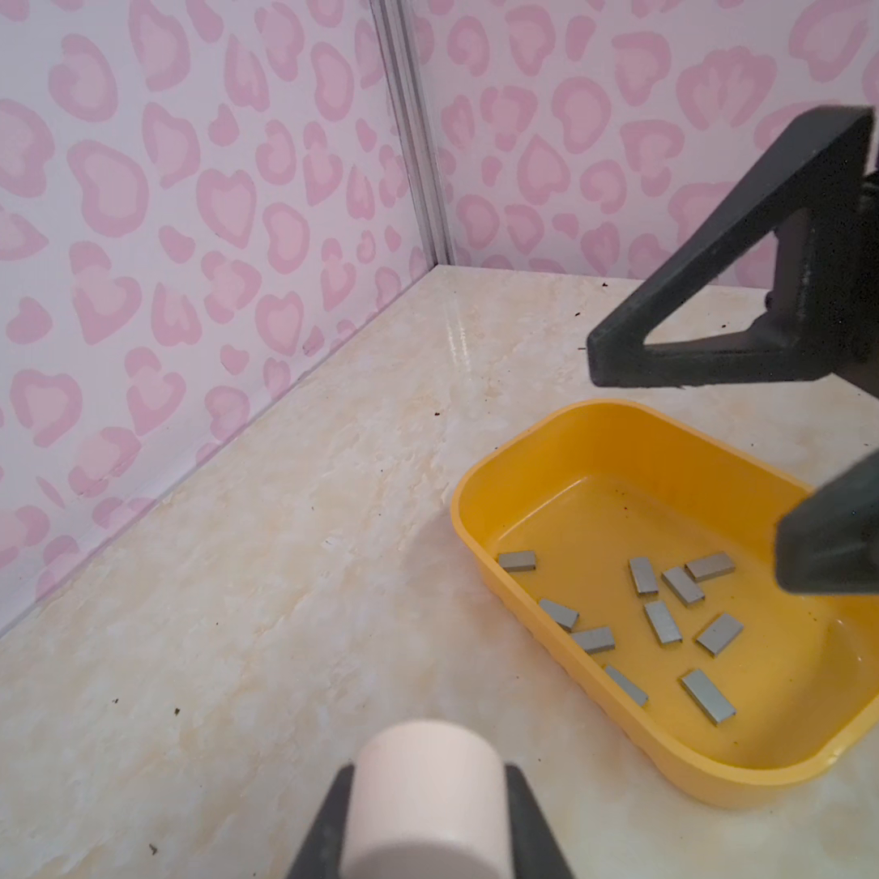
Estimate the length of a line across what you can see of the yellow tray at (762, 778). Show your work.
True size ≈ 24.7 cm
Edge pixels: (540, 422), (859, 741)
Size in the image = √((859 − 540)² + (741 − 422)²) = 451 px
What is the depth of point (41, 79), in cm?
43.9
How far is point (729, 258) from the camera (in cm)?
13.4
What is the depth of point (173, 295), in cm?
55.9
